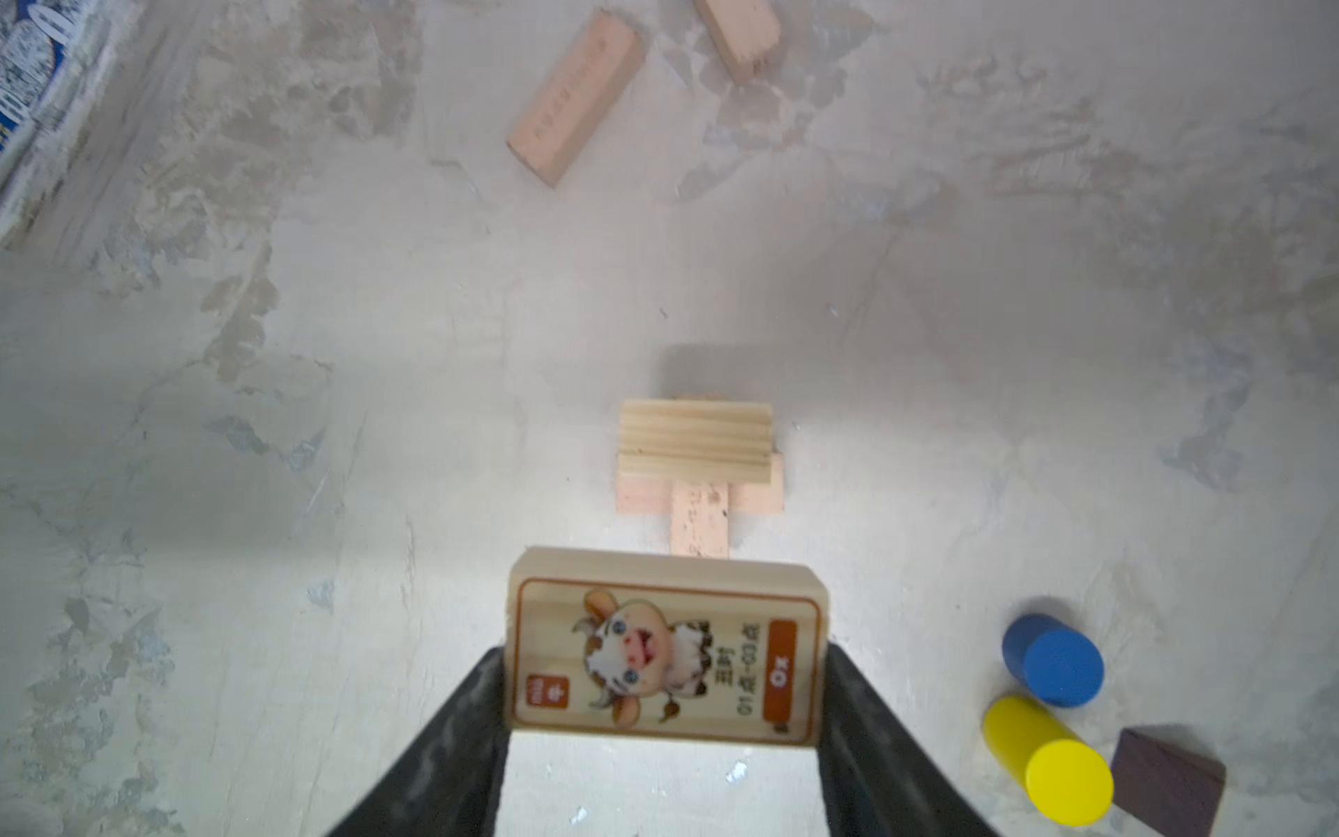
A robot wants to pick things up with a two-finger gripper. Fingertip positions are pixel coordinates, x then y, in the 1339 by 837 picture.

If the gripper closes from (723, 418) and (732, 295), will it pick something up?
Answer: No

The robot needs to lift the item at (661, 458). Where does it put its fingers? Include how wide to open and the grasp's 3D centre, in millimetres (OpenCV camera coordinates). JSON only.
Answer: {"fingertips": [[695, 499], [698, 377]], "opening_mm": 52, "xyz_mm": [16, 11, 213]}

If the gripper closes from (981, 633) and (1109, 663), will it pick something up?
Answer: Yes

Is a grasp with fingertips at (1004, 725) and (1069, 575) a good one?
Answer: No

